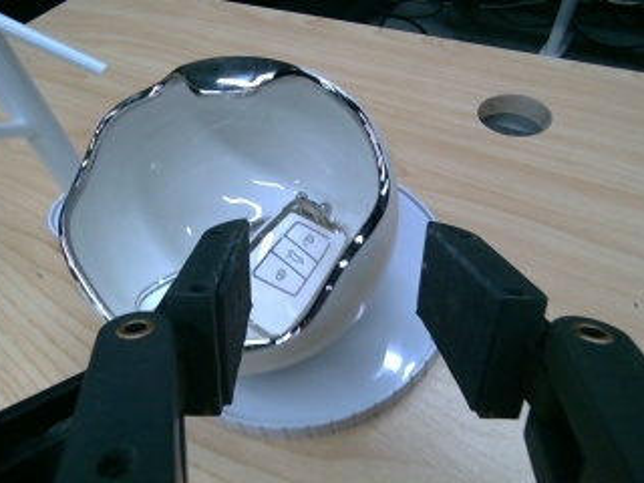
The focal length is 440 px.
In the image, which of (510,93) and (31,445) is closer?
(31,445)

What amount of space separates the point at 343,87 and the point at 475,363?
31.7 cm

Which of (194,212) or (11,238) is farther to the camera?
(11,238)

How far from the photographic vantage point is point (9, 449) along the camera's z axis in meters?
0.06

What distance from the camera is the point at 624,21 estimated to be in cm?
163.6

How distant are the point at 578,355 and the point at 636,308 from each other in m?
0.20

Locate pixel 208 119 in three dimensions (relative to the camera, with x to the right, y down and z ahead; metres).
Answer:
(-0.056, -0.060, 0.211)

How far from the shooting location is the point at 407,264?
0.761ft

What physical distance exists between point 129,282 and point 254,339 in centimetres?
7.2

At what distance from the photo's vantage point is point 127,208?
20.5cm

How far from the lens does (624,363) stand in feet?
0.21

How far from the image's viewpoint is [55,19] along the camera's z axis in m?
0.50

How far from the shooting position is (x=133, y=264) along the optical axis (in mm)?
198

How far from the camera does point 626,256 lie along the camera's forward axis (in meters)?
0.24

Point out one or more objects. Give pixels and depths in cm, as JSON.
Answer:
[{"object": "key fob", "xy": [294, 252], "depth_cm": 20.0}, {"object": "bowl", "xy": [178, 182], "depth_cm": 22.1}]

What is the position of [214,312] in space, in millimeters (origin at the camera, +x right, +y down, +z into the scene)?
(-19, 12, 74)

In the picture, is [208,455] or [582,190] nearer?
[208,455]

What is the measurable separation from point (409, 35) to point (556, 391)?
39.9 cm
